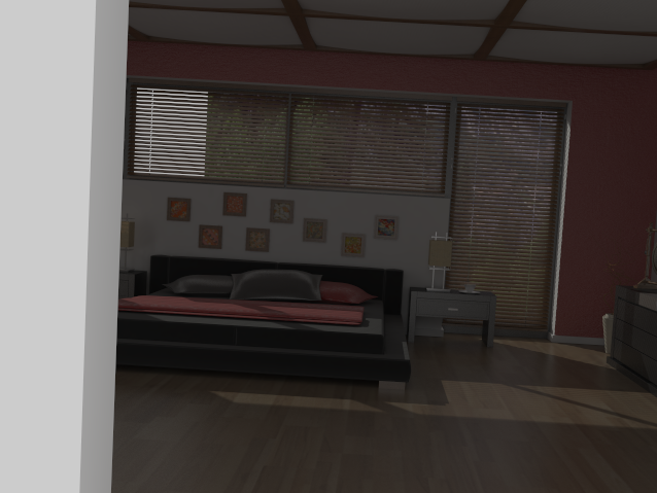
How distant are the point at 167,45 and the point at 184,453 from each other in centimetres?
495

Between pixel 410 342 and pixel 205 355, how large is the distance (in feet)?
7.90

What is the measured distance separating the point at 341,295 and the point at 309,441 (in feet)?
9.93

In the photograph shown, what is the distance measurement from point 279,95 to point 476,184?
1.91m

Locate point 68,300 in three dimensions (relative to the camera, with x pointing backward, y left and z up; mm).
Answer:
(-1629, 459, -95)

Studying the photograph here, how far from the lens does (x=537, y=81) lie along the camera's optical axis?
785 cm

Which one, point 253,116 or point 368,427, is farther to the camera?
point 253,116

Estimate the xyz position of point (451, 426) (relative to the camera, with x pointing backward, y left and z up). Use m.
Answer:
(-4.61, -0.63, -0.92)

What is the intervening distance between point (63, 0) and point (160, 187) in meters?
6.45

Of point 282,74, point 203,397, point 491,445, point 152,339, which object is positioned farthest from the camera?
point 282,74

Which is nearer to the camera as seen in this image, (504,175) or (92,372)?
(92,372)

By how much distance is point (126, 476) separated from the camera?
354cm

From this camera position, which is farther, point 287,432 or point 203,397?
point 203,397

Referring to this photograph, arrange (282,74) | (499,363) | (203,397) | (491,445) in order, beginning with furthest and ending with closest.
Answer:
(282,74) → (499,363) → (203,397) → (491,445)

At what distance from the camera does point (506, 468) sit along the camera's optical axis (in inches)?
153

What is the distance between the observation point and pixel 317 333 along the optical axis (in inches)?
222

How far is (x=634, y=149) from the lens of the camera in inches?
308

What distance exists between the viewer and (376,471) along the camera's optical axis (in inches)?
148

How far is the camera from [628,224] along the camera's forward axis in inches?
309

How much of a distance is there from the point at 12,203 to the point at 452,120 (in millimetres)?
6776

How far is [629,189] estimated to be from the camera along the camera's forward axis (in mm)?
7844

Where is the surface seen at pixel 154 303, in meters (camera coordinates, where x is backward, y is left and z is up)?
(-6.16, 1.16, -0.38)

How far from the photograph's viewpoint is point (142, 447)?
3951 mm
